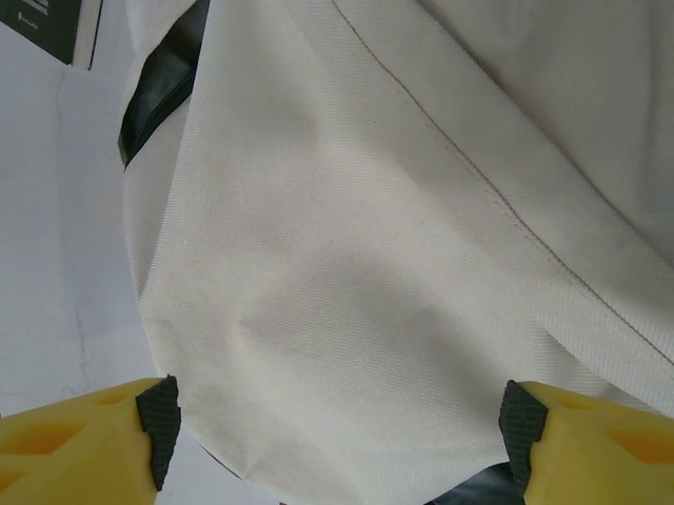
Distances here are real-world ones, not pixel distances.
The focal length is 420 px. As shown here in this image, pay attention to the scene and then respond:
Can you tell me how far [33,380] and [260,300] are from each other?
16.35 inches

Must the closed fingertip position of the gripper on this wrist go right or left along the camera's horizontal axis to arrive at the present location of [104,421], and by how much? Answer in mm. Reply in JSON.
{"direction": "left", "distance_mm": 41}

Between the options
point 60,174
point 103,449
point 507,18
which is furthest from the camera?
point 60,174

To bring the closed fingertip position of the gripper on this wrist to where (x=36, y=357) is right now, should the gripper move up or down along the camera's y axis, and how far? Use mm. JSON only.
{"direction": "down", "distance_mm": 80}

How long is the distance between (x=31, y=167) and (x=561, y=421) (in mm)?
476

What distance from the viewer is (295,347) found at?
0.597 ft

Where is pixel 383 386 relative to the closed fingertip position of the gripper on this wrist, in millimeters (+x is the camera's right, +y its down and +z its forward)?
(18, 20, 71)

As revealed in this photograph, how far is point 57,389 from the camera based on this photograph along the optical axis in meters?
0.425

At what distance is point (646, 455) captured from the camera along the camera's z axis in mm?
69

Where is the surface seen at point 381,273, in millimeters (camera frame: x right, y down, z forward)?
(19, 8, 170)

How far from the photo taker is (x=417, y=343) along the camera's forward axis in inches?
6.46

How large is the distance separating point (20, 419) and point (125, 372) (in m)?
0.319

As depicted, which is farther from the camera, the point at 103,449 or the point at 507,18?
the point at 507,18

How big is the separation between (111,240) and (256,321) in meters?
0.216

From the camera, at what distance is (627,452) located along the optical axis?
0.218ft

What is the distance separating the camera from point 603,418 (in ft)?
0.240

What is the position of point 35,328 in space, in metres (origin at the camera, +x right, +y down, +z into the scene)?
(-0.317, 0.081, 0.434)

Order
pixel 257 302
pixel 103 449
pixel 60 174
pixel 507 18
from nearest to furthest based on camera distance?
pixel 103 449
pixel 507 18
pixel 257 302
pixel 60 174

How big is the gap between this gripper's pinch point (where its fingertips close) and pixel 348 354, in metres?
0.079

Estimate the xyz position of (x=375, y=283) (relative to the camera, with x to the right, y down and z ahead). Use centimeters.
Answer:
(1.7, 1.3, 17.1)

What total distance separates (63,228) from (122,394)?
364 mm

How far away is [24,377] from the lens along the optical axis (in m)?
0.463

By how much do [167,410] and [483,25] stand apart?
6.20 inches

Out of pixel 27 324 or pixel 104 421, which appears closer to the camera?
pixel 104 421

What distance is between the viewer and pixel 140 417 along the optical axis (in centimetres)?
7.8

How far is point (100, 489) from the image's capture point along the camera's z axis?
66mm

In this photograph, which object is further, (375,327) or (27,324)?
(27,324)
